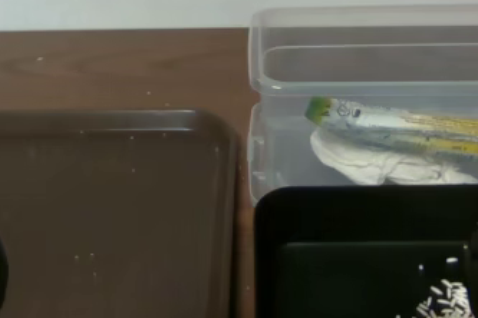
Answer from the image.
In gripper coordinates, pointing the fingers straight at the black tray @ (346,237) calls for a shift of 78mm to the right and 139mm down.
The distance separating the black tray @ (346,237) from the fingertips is 231mm.
